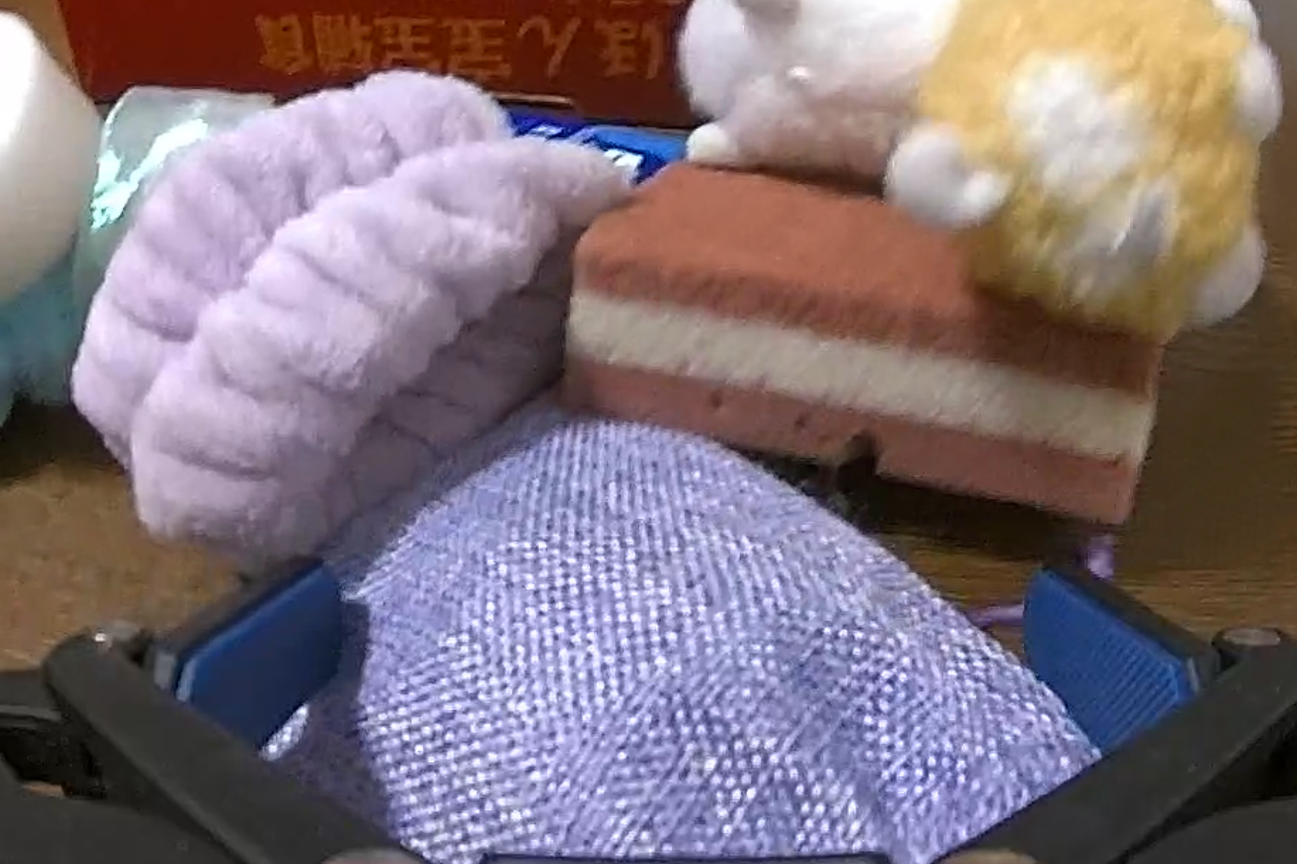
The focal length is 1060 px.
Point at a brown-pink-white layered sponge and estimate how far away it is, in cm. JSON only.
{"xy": [757, 313], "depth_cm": 16.7}
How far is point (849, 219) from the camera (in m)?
0.181
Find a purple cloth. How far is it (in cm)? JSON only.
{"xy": [608, 645], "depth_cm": 11.0}
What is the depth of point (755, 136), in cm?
19.9
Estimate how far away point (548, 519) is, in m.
0.132
